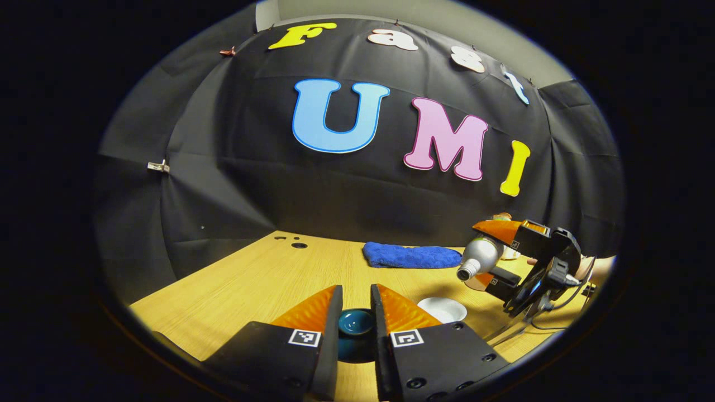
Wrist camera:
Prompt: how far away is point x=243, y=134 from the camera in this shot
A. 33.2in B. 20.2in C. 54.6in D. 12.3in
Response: B

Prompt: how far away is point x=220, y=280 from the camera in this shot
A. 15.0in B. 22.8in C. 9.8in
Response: C

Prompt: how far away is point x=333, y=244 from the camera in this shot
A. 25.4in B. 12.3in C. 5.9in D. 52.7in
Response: A

